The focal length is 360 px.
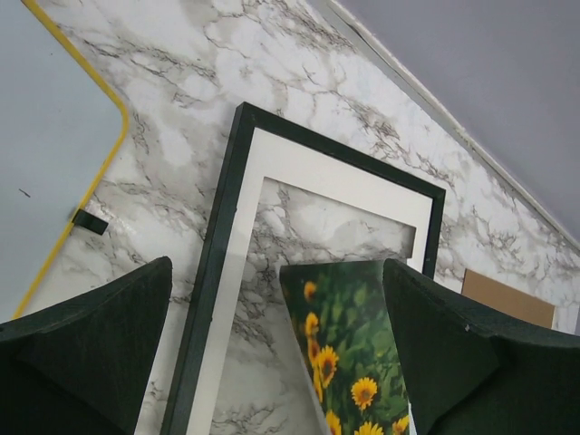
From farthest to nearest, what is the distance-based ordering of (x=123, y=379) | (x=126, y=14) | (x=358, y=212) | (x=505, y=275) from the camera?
(x=505, y=275)
(x=358, y=212)
(x=126, y=14)
(x=123, y=379)

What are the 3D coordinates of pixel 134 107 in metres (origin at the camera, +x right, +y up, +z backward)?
(-0.157, 0.113, -0.349)

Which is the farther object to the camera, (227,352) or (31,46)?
(227,352)

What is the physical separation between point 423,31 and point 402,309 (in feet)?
1.540

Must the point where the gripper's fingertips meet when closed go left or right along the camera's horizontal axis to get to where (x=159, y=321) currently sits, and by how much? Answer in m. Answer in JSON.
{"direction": "left", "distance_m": 0.044}

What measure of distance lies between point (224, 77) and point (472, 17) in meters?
0.308

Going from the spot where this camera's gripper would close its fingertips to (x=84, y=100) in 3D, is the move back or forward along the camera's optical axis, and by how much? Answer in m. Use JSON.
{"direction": "forward", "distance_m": 0.118}

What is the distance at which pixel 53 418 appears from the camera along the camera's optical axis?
0.249 feet

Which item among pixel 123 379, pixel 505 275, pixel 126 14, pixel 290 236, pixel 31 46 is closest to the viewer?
pixel 123 379

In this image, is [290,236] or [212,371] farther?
[290,236]

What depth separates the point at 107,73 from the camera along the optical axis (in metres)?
0.337

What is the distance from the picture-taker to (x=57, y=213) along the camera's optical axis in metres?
0.283

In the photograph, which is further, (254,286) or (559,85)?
(559,85)

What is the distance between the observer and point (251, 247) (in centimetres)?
40.9

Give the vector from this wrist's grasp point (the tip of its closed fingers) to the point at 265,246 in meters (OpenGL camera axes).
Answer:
(-0.026, -0.009, -0.269)

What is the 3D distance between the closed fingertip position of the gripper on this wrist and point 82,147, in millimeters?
224

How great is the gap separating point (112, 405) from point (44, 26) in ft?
0.779

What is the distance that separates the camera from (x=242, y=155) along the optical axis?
38.0 cm

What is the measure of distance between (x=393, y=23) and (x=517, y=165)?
1.198 feet

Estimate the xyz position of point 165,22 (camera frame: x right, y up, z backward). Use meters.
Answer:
(-0.133, 0.208, -0.365)

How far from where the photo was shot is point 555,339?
66 millimetres

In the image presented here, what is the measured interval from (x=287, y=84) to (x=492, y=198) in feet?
1.479

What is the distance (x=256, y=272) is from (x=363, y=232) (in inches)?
6.62

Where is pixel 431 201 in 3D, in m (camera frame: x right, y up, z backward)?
(0.210, 0.031, -0.537)

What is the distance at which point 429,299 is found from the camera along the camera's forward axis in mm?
98

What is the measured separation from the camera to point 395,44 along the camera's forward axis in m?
0.510

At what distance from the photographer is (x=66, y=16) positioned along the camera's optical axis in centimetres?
32.1
